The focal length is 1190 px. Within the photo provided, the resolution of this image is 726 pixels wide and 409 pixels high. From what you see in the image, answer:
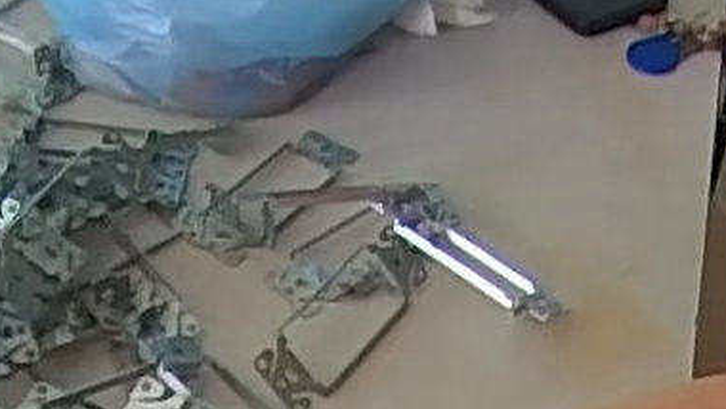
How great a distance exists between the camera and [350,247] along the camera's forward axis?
599 mm

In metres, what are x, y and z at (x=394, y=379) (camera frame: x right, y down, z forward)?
(0.015, 0.080, 0.548)

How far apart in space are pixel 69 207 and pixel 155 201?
48mm

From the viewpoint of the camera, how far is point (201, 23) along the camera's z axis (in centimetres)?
64.8

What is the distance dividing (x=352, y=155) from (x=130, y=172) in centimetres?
12.3

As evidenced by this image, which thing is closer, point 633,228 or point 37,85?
point 633,228

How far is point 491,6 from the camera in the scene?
0.736m

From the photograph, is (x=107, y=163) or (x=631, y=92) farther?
(x=631, y=92)

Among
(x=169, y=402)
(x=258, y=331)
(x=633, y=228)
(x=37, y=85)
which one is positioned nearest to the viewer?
(x=169, y=402)

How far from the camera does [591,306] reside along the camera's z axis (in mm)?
577

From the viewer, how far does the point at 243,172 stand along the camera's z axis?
0.622 metres

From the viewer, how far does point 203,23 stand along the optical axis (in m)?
0.649

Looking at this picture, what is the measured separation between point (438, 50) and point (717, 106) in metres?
0.169

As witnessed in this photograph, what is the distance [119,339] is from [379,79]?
248 millimetres

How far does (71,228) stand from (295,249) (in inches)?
4.20

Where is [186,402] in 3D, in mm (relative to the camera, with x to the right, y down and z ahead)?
(-71, 80, 489)

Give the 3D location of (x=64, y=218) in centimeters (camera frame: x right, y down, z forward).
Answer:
(-14.3, 0.7, 57.9)

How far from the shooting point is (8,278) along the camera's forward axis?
52.3cm

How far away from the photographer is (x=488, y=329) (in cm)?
56.6

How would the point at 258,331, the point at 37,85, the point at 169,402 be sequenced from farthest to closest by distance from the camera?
the point at 37,85
the point at 258,331
the point at 169,402

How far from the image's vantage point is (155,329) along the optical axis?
0.549 metres

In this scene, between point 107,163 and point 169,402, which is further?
point 107,163

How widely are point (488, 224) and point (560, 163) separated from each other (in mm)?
65
